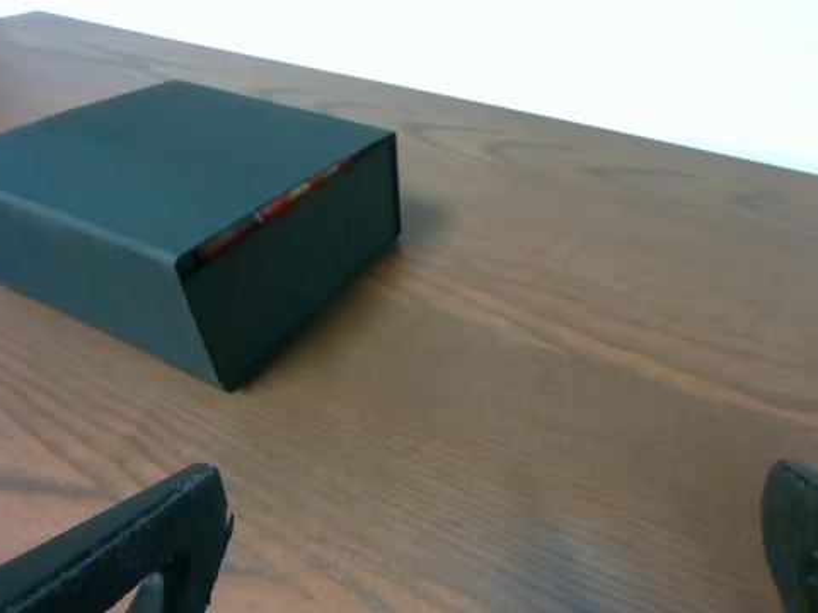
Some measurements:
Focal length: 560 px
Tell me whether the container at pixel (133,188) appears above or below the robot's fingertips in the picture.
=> The container at pixel (133,188) appears above the robot's fingertips in the picture.
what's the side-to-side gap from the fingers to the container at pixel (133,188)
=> 189 millimeters left.
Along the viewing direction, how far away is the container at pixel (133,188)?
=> That's 292 millimeters.
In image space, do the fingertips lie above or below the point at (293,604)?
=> In the 2D image, the fingertips are above the point at (293,604).
